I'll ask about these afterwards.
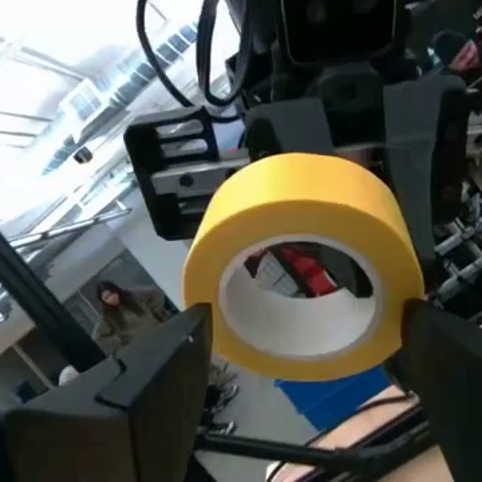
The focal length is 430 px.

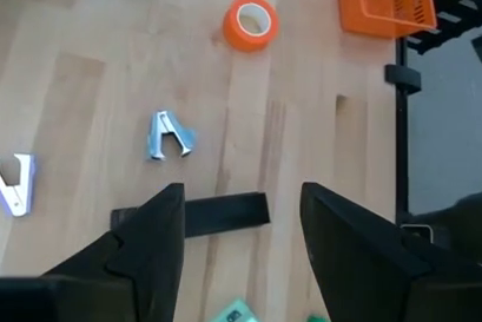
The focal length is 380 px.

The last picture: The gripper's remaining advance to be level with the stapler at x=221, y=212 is 0.208 metres.
